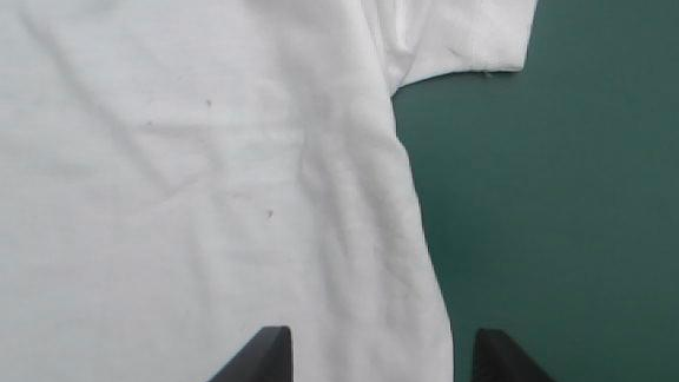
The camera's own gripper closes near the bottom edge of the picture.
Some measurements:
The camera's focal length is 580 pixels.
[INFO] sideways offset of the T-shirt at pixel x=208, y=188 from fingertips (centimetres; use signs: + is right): -7.4
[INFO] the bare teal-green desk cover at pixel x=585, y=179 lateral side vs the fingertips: right
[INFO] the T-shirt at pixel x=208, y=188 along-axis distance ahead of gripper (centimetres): 13.7
